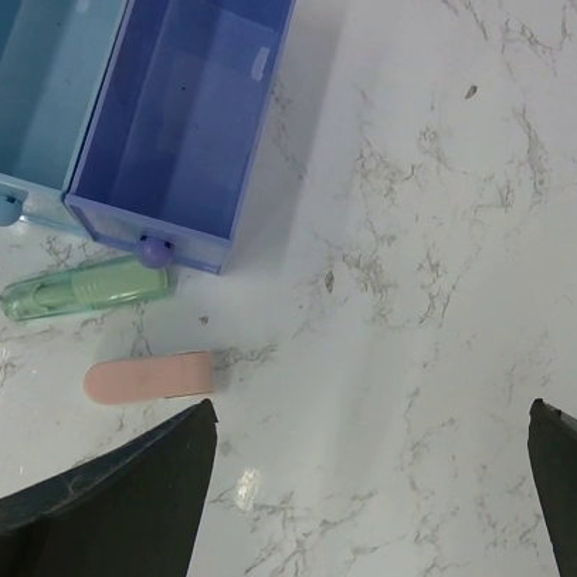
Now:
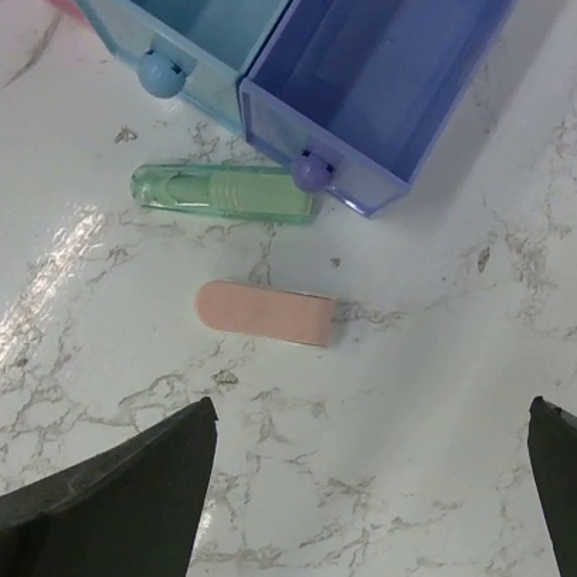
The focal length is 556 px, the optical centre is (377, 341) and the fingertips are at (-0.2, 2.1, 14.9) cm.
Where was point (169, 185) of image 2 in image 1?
[36, 296]
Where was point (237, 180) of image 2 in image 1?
[96, 275]
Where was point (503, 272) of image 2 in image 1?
[350, 287]
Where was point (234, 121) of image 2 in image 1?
[79, 227]
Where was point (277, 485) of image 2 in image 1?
[209, 525]
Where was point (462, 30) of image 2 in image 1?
[254, 104]
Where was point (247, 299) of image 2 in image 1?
[130, 372]
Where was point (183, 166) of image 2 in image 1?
[44, 277]
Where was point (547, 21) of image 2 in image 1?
[323, 78]
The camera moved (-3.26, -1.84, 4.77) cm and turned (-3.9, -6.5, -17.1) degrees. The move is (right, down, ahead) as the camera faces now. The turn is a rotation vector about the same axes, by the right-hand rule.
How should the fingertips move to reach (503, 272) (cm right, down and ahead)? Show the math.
Match in image 1: (350, 287)
Lens distortion: small
Corrected for the turn = (350, 287) rotated by (3.9, 6.5, 17.1) degrees = (435, 253)
Parallax in x = 435 - 503 = -68 px
Pixels from centre = 435 - 377 = 58 px
Depth = (focal length · move right - pixels from centre · move ahead) / parallax = (556 · (-3.26) - 58 · 4.77) / (-68) = (-1812.56 - 276.66) / (-68) = -2089.22 / (-68) = 30.7 cm
Right of the camera = (x - centre x) · depth / focal length = (503 - 377) · 30.7 / 556 = 7.0 cm
Down from the camera = (y - centre y) · depth / focal length = (272 - 341) · 30.7 / 556 = -3.8 cm
From the fingertips = (right, down, depth) - fingertips = (7.0, -3.8, 30.7) - (-0.2, 2.1, 14.9) = (7.2, -5.9, 15.8) cm
Between the fingers? no
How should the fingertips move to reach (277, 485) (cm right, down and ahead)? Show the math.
Match in image 1: (209, 525)
Lens distortion: small
Corrected for the turn = (209, 525) rotated by (3.9, 6.5, 17.1) degrees = (239, 434)
Parallax in y = 434 - 485 = -51 px
Pixels from centre = 434 - 341 = 93 px
Depth = (focal length · move down - pixels from centre · move ahead) / parallax = (556 · (-1.84) - 93 · 4.77) / (-51) = (-1023.04 - 443.61) / (-51) = -1466.65 / (-51) = 28.8 cm
Right of the camera = (x - centre x) · depth / focal length = (277 - 377) · 28.8 / 556 = -5.2 cm
Down from the camera = (y - centre y) · depth / focal length = (485 - 341) · 28.8 / 556 = 7.5 cm
From the fingertips = (right, down, depth) - fingertips = (-5.2, 7.5, 28.8) - (-0.2, 2.1, 14.9) = (-5.0, 5.4, 13.9) cm
Between the fingers? no
